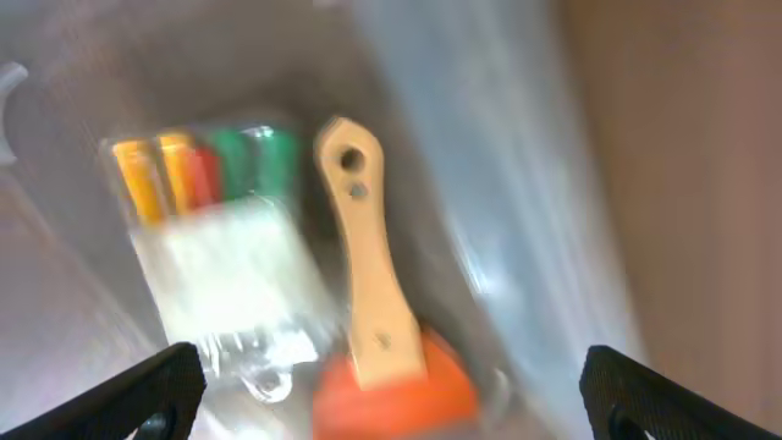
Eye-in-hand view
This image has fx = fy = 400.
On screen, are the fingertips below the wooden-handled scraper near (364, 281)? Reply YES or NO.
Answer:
YES.
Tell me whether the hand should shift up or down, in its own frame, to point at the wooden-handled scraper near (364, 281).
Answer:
Down.
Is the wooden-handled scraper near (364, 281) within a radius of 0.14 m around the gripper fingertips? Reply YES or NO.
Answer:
YES.
